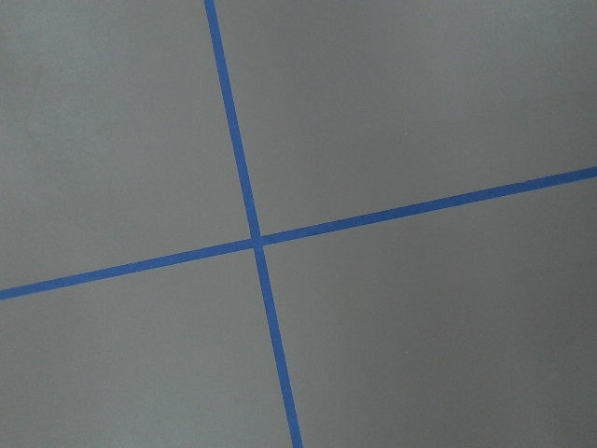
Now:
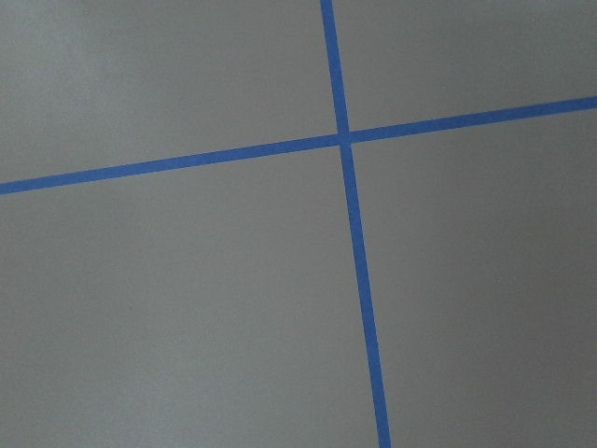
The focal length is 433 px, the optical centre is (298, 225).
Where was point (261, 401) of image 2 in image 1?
out of view
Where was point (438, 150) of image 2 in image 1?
[336, 247]
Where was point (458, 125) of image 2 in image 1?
[350, 225]
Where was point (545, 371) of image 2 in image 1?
[440, 430]
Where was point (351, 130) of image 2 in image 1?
[262, 235]
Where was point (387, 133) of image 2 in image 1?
[292, 236]
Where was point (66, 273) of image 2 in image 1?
[28, 371]
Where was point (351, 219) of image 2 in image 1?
[267, 310]
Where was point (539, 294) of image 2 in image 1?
[430, 364]
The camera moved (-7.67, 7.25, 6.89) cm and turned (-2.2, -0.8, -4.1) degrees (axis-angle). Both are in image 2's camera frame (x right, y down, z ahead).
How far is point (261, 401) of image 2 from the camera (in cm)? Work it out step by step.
In image 1: out of view, so can't triangulate
Estimated depth ≈ 38.6 cm
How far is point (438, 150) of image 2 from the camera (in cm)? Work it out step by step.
In image 1: (336, 247)
Lens distortion: small
With the camera's turn undone = (336, 247) rotated by (2.2, 0.8, 4.1) degrees = (341, 233)
Parallax in x = 341 - 438 = -97 px
Pixels from centre = 341 - 298 = 43 px
Depth = (focal length × move right - pixels from centre × move ahead) / parallax = (433 × (-7.67) - 43 × 6.89) / (-97) = (-3321.11 - 296.27) / (-97) = -3617.38 / (-97) = 37.3 cm
